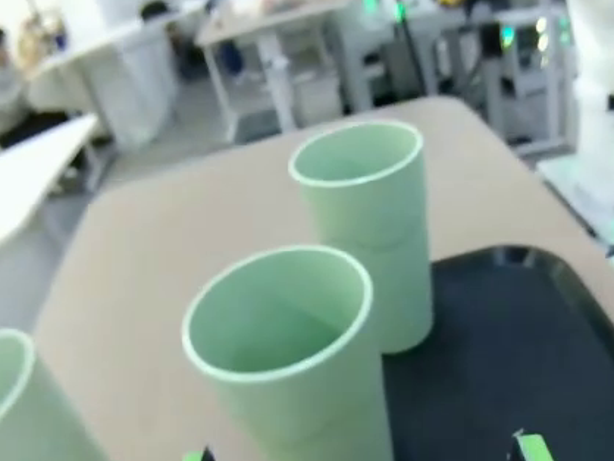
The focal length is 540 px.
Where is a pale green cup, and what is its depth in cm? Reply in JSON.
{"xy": [279, 332], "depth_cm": 29.0}
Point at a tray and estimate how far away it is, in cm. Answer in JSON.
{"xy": [523, 354], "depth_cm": 37.8}
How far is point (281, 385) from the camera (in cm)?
20.6
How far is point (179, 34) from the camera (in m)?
4.253
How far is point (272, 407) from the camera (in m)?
0.215
